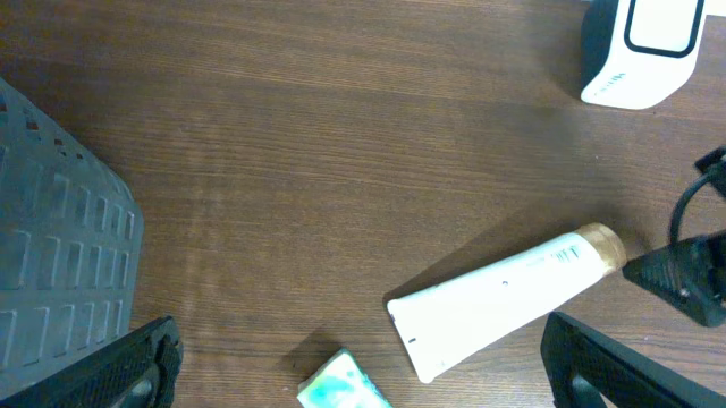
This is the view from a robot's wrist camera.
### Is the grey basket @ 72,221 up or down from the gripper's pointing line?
down

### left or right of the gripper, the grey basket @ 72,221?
left

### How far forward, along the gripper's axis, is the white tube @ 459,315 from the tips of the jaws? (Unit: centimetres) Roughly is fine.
19

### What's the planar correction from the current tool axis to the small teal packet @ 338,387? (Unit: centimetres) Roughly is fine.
2 left, then 19 down

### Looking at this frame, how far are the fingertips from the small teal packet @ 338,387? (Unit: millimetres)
234

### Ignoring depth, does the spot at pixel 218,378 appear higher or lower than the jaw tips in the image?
lower

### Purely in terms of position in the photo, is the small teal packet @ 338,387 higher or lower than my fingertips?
lower

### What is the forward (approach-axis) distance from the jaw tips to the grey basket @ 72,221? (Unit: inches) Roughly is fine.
5

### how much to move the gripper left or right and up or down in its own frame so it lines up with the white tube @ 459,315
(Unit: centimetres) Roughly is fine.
9 right, then 17 down

